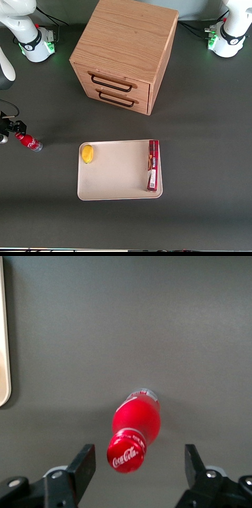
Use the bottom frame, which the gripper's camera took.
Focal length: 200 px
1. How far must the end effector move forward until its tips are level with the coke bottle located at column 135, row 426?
About 1.0 cm
